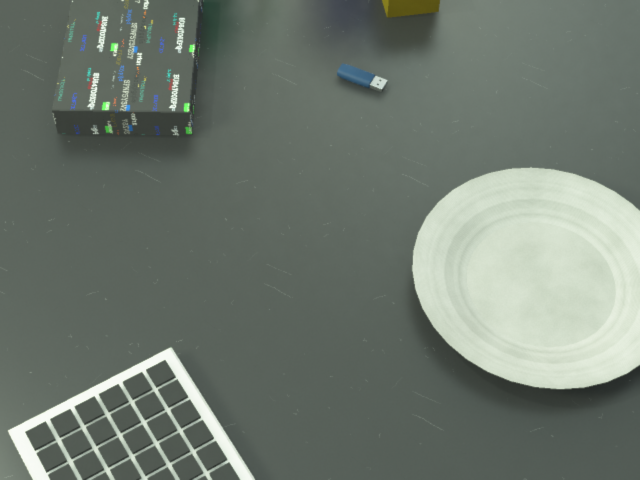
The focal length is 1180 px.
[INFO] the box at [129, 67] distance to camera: 1.010 m
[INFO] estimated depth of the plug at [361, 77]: 1.038 m
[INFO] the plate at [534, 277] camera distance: 0.926 m
